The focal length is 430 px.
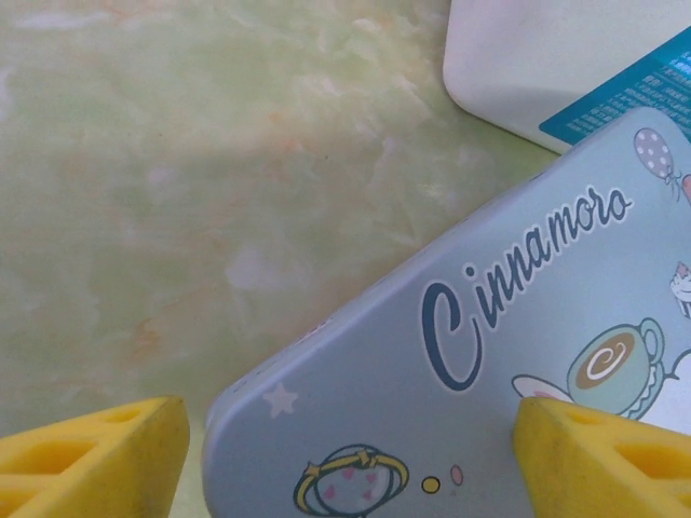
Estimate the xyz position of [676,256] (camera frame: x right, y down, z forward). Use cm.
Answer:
(9.6, -0.1, 12.2)

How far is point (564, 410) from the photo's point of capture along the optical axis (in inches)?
3.21

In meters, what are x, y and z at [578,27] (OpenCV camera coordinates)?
(0.083, -0.082, 0.149)

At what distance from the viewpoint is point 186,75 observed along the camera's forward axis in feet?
0.546

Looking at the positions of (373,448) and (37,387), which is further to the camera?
(37,387)

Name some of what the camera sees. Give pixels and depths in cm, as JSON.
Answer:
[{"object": "white box", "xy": [540, 66], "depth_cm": 17.0}]

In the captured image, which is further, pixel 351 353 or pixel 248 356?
pixel 248 356

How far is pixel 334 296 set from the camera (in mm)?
165

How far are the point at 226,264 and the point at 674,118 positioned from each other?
0.629 feet

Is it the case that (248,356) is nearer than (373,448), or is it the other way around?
(373,448)

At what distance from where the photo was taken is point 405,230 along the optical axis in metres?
0.183

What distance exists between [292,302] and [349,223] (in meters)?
0.041

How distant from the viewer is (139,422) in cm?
7.6

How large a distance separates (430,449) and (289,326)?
0.266ft

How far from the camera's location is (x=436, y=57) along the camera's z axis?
21.5 centimetres

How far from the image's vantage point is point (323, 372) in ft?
0.266

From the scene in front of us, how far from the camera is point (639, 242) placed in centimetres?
11.8

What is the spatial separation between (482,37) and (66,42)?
0.162 m
